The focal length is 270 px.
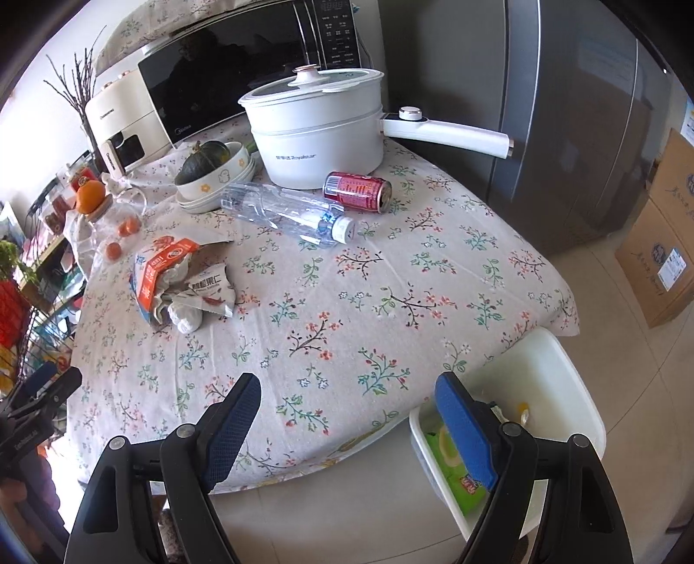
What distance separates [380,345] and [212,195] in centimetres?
37.7

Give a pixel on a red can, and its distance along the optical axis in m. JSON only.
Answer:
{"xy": [357, 191], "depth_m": 0.330}

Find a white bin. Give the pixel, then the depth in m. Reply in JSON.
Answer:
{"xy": [559, 372], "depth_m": 0.265}

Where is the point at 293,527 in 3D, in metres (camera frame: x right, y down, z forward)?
(-0.111, 0.449, 0.392)

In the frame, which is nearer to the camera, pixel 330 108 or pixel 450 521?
pixel 330 108

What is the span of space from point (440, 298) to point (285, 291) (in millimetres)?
174

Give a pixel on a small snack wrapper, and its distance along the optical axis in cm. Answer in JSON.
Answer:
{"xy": [208, 290], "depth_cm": 30.7}

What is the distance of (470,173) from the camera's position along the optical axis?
497 millimetres

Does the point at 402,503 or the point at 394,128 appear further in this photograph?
the point at 402,503

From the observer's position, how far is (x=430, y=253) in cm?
30.8

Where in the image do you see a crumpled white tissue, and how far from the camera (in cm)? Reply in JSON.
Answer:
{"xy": [187, 319], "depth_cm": 27.2}

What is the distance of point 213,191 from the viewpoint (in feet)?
1.28

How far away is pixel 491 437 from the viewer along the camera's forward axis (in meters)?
0.07

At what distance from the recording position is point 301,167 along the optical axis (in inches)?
14.09

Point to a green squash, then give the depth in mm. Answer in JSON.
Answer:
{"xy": [203, 162], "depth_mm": 370}

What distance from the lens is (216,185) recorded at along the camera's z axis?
386 mm

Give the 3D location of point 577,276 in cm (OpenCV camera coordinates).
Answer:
(69.7, -8.8, 58.9)

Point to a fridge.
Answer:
(564, 108)

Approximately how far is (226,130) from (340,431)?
0.63m

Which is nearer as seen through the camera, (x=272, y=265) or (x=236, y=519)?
(x=272, y=265)

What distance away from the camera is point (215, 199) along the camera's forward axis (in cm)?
40.1

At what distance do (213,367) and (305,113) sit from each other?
335 mm

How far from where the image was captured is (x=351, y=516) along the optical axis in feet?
1.31
